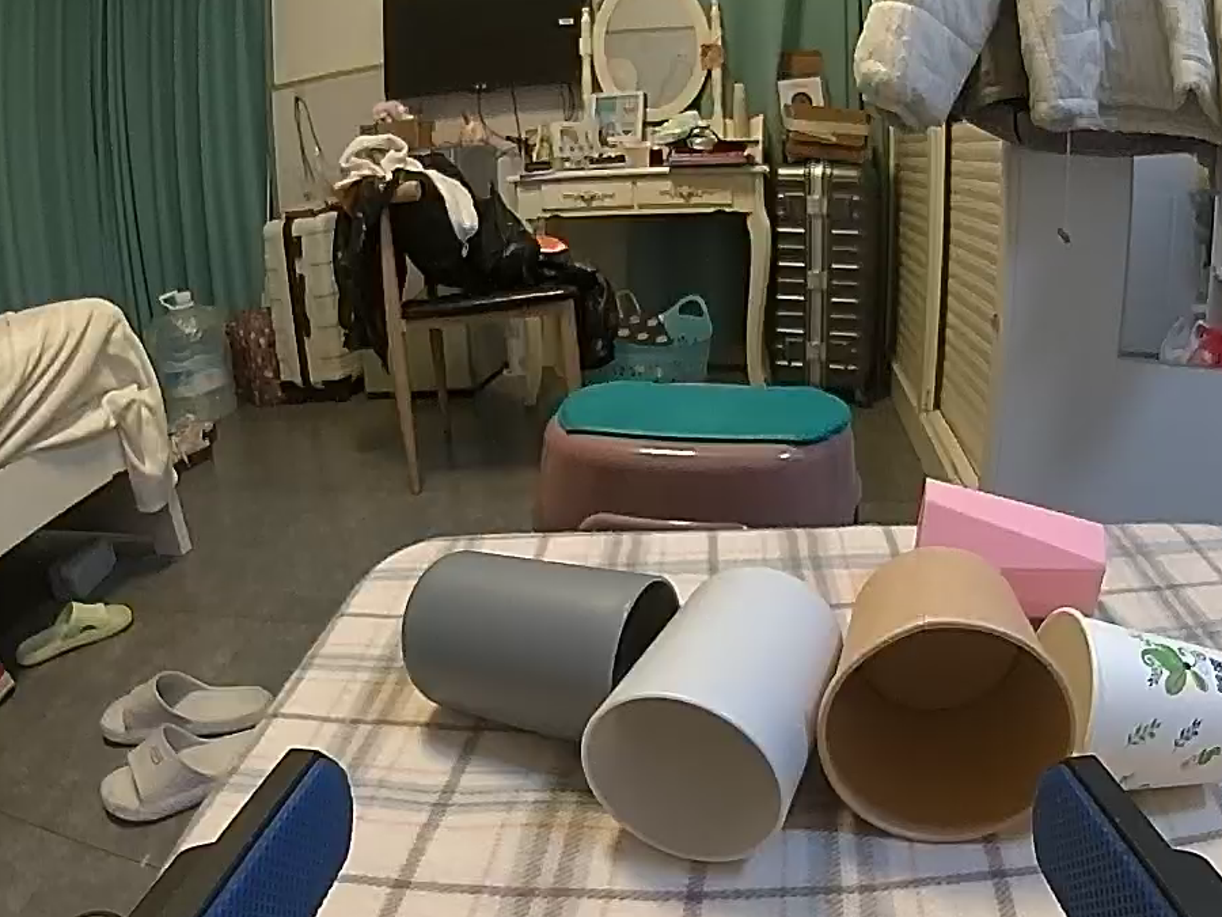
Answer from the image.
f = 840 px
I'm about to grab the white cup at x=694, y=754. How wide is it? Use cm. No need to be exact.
7
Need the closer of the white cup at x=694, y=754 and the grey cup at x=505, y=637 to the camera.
white cup
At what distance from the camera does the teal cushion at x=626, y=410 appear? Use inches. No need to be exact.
35
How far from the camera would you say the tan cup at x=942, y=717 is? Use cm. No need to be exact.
33
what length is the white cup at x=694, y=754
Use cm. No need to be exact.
11
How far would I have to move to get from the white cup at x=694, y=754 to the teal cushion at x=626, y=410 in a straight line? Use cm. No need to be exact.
66
